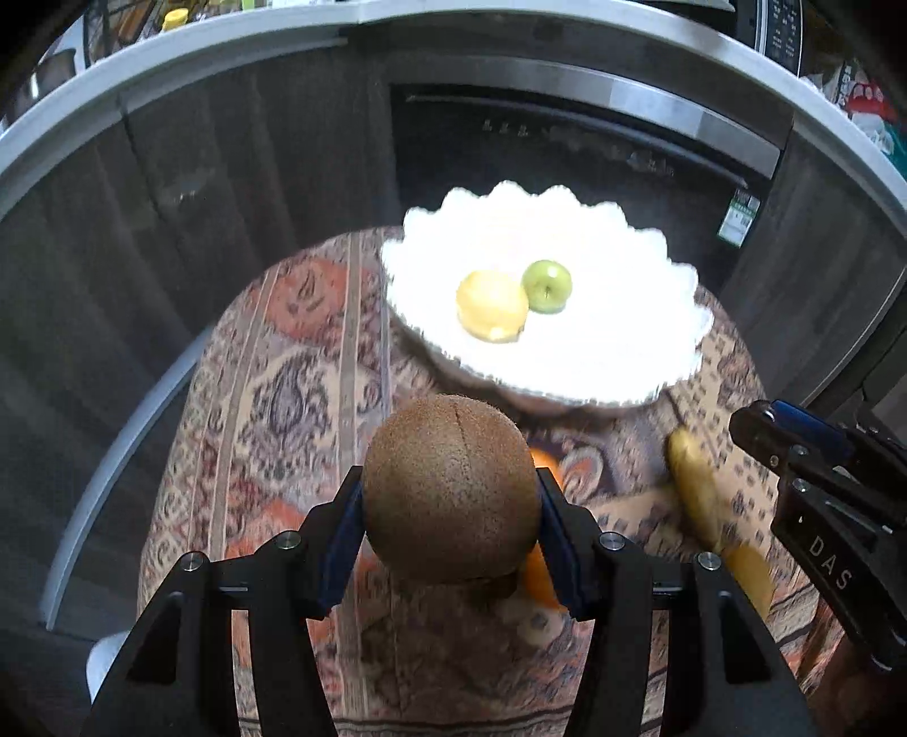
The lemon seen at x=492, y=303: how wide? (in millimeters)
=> 57 millimeters
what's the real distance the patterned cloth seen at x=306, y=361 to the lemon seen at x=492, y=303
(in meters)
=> 0.164 meters
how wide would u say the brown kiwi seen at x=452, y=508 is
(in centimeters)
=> 5.0 centimeters
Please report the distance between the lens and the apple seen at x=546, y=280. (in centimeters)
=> 28.3 centimeters
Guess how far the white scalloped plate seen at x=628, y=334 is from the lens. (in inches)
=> 11.5 inches
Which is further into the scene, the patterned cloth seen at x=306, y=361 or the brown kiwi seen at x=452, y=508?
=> The patterned cloth
